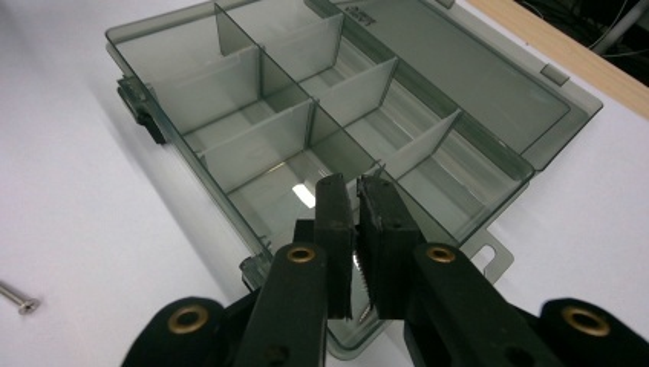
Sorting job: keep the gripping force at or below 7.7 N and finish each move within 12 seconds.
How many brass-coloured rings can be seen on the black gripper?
There are four brass-coloured rings on the gripper.
depth of the box near (322, 138)
Give it in cm.
Approx. 18.1 centimeters
The surface at (429, 52) further away than the surface at (313, 165)? (Y/N)
Y
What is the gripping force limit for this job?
7.7 N
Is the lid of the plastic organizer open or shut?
Open
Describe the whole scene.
A black gripper reaches over a translucent grey plastic organizer with divided compartments on a white surface. A metal screw lies on the surface at the left, and a strip of light wood and some cables show at the top right.
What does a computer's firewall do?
It filters network traffic to block connections that aren't allowed.
